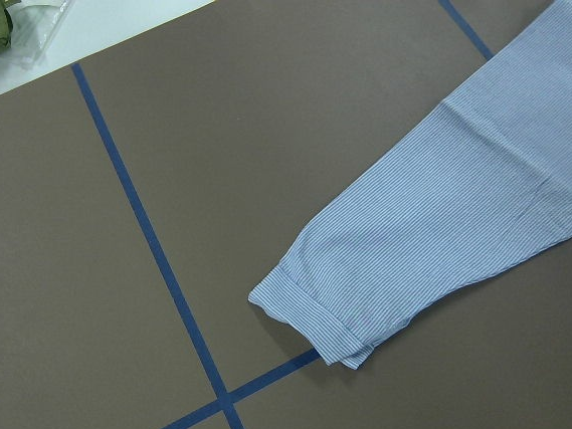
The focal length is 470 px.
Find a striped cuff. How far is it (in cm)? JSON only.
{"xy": [284, 301], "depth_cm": 41.7}
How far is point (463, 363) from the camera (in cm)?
40.3
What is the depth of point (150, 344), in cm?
41.9
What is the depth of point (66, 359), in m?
0.418
